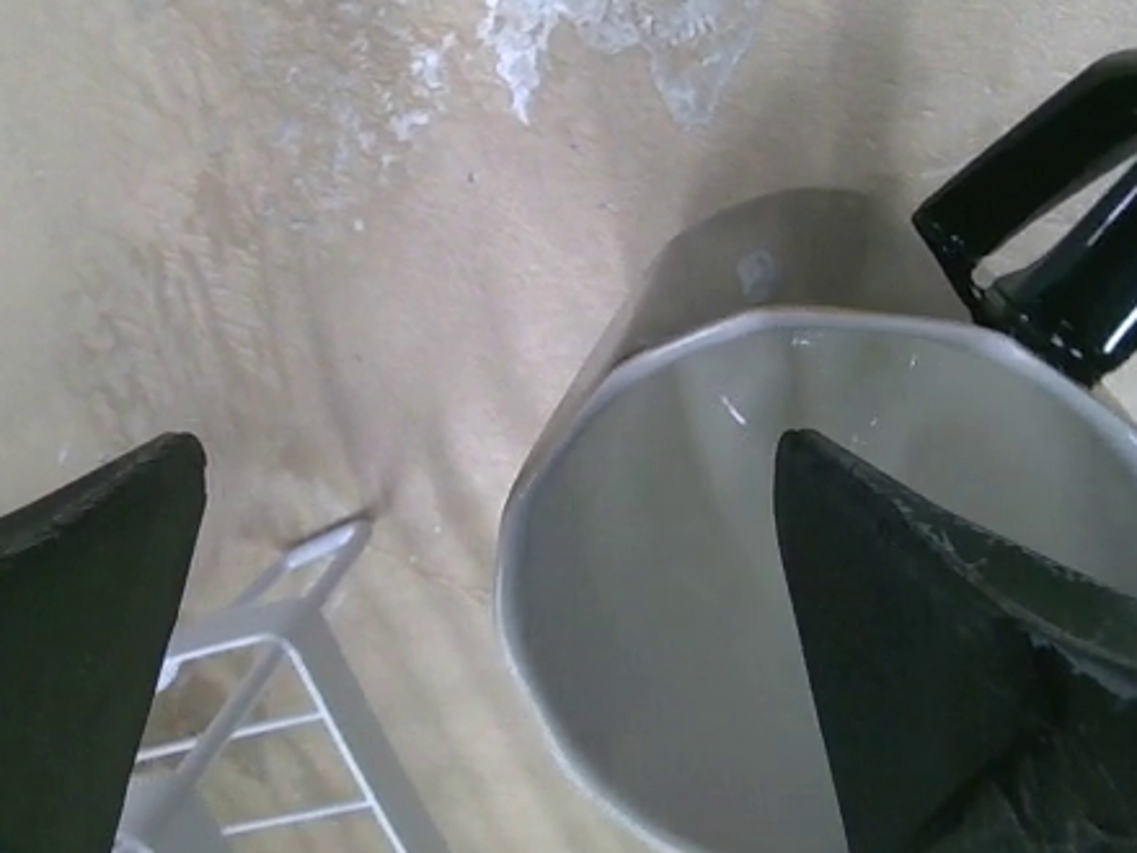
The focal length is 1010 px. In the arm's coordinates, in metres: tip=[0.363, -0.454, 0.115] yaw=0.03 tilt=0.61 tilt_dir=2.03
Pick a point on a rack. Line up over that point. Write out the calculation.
Rack: pixel (259, 743)
Where the gripper would land: (613, 287)
Offset right in the picture: about -0.105 m
Offset up in the picture: about -0.153 m
Picture right, in the arm's axes = (cos(yaw), sin(yaw)) = (cos(0.03), sin(0.03)) = (1.000, 0.030)
Picture up, in the arm's axes = (-sin(yaw), cos(yaw)) = (-0.030, 1.000)
Move = offset right * picture right + offset up * picture up = -0.105 * (1.000, 0.030) + (-0.153) * (-0.030, 1.000) = (-0.100, -0.156) m
Target = tip + move = (0.363, -0.454) + (-0.100, -0.156) = (0.263, -0.610) m
Distance to move = sqrt((-0.100)^2 + (-0.156)^2) = 0.185 m
Lined up to begin with (within 0.02 m)? 0.185 >= 0.02, so no
